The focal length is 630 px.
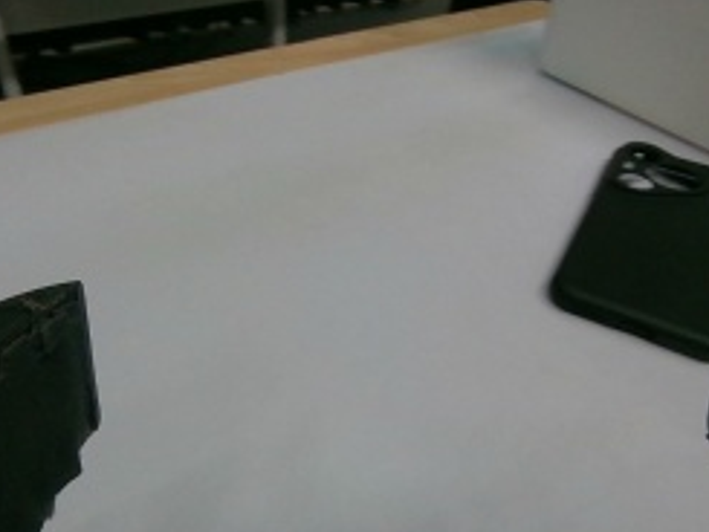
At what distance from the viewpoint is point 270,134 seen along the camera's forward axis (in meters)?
0.390

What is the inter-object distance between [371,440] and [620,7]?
342 mm

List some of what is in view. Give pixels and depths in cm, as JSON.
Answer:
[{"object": "black phone case", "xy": [658, 244], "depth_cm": 30.3}]

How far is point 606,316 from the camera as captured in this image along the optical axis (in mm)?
267

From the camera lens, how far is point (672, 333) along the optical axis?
10.15 inches

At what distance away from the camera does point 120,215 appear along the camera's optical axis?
313mm

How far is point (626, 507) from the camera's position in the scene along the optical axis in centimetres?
20.3

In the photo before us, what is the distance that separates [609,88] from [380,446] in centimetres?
33.7

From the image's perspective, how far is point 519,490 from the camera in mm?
205

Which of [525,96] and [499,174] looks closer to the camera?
[499,174]

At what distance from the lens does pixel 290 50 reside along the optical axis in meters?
0.557

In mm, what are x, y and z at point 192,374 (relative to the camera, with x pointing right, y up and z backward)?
(-61, -41, -236)

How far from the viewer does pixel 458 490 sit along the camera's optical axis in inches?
8.03

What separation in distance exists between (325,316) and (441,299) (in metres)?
0.053

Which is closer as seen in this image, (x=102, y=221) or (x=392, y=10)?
(x=102, y=221)

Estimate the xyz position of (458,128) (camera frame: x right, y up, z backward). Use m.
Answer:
(0.067, 0.088, -0.409)

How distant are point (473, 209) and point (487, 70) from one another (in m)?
0.199
